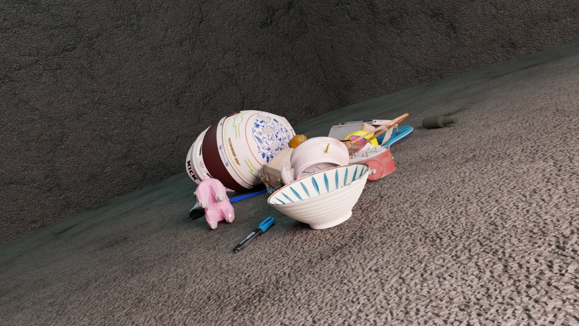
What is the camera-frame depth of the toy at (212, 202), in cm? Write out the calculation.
Edges: (208, 176), (227, 222)
Physical span parallel to the image plane: about 11.7 cm
Apparent span = sqrt((227 - 208)^2 + (222 - 176)^2) = 50 px
Focal length: about 420 px
Depth = focal length * physical span / apparent span = 420 * 11.7 / 50 = 98.3 cm
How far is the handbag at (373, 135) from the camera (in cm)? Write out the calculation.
Edges: (344, 145), (408, 115)
Physical span parallel to the image plane: about 15.6 cm
Apparent span = sqrt((408 - 344)^2 + (145 - 115)^2) = 71 px
Depth = focal length * physical span / apparent span = 420 * 15.6 / 71 = 92.3 cm
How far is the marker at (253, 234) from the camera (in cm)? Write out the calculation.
Edges: (234, 252), (273, 218)
Physical span parallel to the image plane: about 9.4 cm
Apparent span = sqrt((273 - 234)^2 + (252 - 218)^2) = 52 px
Depth = focal length * physical span / apparent span = 420 * 9.4 / 52 = 75.9 cm
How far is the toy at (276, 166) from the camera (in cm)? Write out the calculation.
Edges: (260, 180), (306, 136)
Physical span parallel to the image plane: about 16.1 cm
Apparent span = sqrt((306 - 260)^2 + (180 - 136)^2) = 64 px
Depth = focal length * physical span / apparent span = 420 * 16.1 / 64 = 105.7 cm
